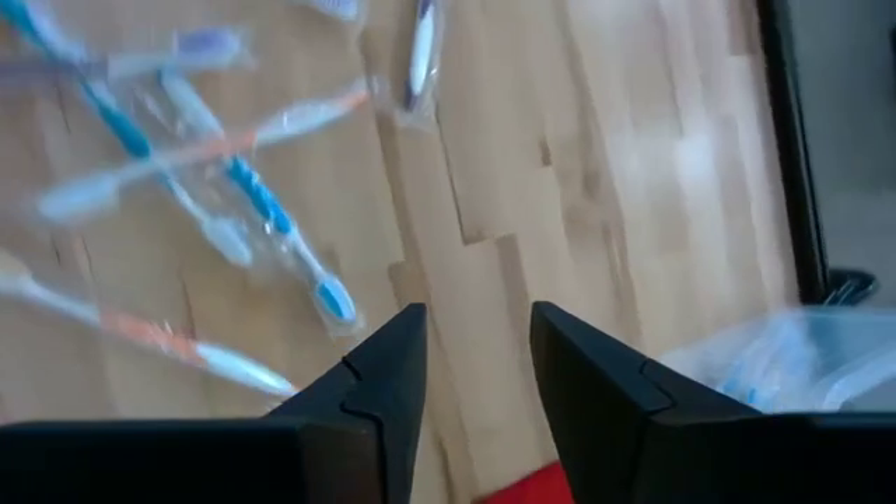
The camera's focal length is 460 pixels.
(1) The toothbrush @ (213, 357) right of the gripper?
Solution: No
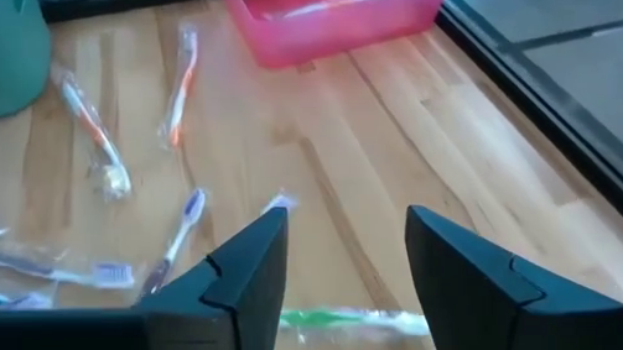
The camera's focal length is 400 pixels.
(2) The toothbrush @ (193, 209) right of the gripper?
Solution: No
